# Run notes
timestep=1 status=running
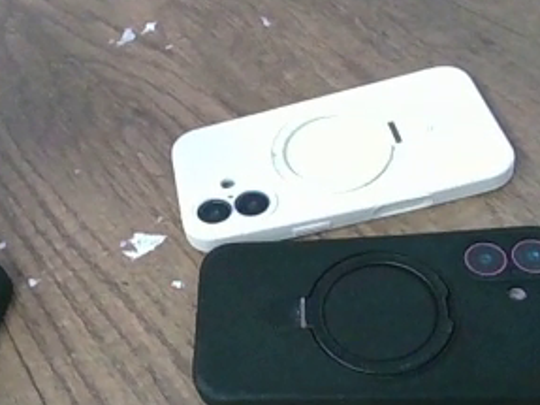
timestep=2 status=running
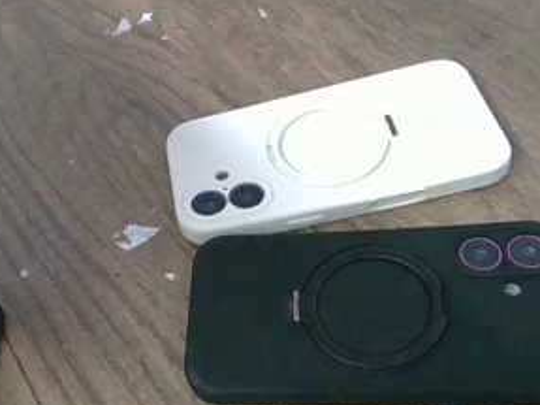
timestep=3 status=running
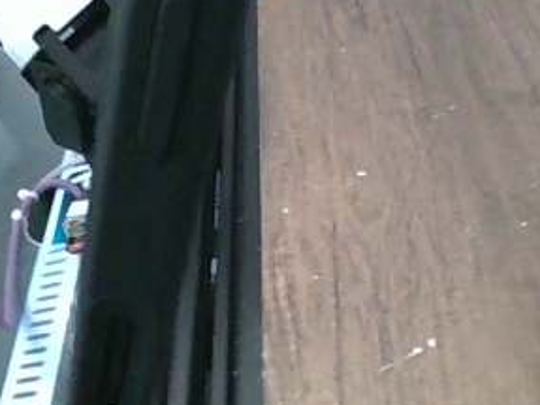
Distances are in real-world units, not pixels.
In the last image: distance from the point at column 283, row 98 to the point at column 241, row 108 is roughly 0.03 m
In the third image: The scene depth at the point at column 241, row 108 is 0.59 m.
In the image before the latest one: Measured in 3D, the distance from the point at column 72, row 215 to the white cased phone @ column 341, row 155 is 0.14 m.
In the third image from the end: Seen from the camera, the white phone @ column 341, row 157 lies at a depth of 0.35 m.
